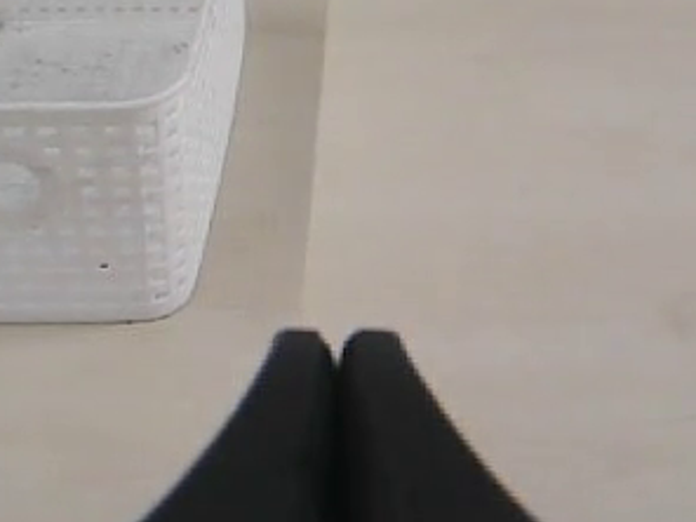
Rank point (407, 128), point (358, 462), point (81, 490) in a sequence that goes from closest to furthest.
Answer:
point (358, 462)
point (81, 490)
point (407, 128)

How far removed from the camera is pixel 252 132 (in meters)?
0.469

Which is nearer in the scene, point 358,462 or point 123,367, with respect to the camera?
point 358,462

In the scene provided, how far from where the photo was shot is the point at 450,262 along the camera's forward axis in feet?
1.336

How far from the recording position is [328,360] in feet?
0.359

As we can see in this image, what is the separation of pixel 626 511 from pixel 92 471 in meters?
0.150

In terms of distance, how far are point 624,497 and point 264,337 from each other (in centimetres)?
12.0

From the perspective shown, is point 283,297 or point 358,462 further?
point 283,297

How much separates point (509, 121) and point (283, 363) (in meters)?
0.376

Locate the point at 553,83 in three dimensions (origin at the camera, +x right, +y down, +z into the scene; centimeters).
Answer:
(8.8, -7.5, 49.2)

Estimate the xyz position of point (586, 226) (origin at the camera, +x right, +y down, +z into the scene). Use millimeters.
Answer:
(85, -13, 420)

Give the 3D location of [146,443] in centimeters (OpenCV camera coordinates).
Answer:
(-6.0, 5.3, 35.0)

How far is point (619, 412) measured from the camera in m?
0.357

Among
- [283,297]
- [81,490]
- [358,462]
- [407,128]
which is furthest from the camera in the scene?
[407,128]

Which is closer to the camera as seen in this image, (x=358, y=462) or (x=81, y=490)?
(x=358, y=462)

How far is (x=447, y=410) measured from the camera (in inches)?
14.08

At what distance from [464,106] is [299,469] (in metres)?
0.401

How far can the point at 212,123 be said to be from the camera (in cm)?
40.7

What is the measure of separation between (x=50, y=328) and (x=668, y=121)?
255 millimetres

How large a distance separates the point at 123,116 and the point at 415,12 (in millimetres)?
253

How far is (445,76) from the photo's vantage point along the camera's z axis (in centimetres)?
49.8

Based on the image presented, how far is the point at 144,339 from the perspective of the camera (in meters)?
0.382

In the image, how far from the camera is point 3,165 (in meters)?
0.453
